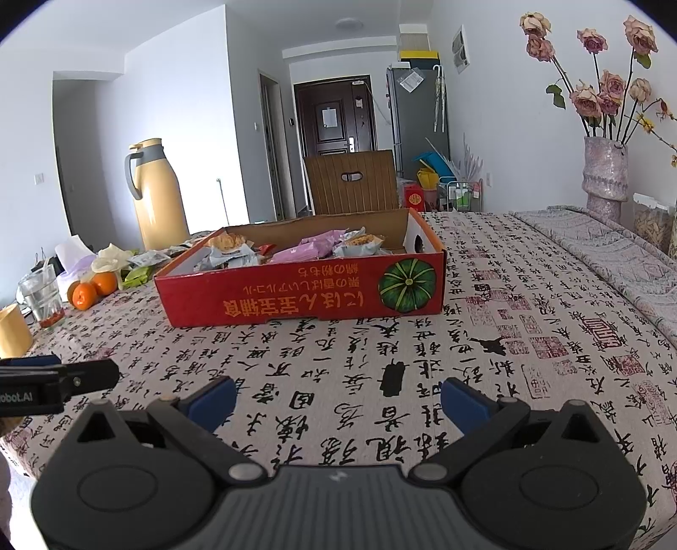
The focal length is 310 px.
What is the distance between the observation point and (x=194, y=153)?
257.9 cm

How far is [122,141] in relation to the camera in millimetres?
2505

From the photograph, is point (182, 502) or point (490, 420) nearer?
point (182, 502)

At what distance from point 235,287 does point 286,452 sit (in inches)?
7.45

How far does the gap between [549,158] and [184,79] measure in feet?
10.233

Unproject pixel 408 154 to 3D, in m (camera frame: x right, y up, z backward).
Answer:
(0.691, 1.508, -2.835)

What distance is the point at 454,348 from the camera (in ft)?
0.890

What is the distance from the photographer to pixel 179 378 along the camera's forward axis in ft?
0.879

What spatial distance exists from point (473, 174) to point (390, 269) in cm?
221.3

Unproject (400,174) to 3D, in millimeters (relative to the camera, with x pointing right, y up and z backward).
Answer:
(612, 1320, -2935)

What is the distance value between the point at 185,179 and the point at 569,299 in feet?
10.693

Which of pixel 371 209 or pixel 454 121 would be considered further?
pixel 454 121

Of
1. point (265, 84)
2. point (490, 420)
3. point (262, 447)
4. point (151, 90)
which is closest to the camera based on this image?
point (490, 420)

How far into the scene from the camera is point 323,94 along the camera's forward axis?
404.2cm

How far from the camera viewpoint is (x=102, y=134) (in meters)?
2.460

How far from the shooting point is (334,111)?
13.648 feet

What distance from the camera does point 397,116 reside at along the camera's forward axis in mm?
2681

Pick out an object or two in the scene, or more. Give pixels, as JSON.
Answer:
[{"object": "yellow cup", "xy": [13, 329]}]
